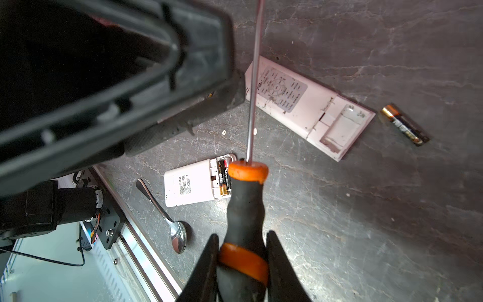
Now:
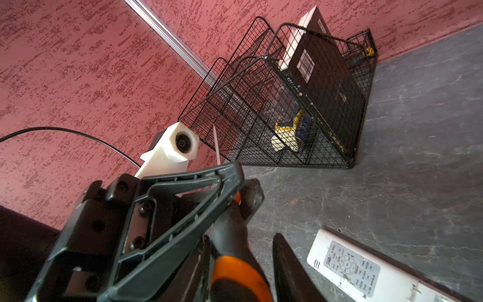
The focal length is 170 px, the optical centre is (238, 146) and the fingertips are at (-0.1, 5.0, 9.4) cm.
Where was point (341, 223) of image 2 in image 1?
[282, 50]
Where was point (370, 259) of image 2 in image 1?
[301, 80]
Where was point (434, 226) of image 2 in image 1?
[373, 46]
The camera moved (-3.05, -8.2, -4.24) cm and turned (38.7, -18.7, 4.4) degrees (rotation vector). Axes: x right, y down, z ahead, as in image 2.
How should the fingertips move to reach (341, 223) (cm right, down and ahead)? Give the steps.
Match in image 1: (282, 50)
Lens distortion: small, but non-square pixels can throw off triangulation
Depth ≈ 27.1 cm
Right of the camera ≈ 16.5 cm
Down from the camera ≈ 11.4 cm
Offset = (right, down, depth) - fingertips = (16.5, 11.4, 27.1) - (-0.1, 5.0, 9.4) = (16.6, 6.4, 17.7) cm
Is that point where the fingertips would close? no
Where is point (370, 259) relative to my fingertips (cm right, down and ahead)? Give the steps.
Match in image 1: (301, 80)
Lens distortion: small, but non-square pixels can throw off triangulation
Depth ≈ 21.1 cm
Right of the camera ≈ 16.5 cm
Down from the camera ≈ 13.1 cm
Offset = (right, down, depth) - fingertips = (16.5, 13.1, 21.1) - (-0.1, 5.0, 9.4) = (16.6, 8.1, 11.7) cm
Is that point where the fingertips would close? no
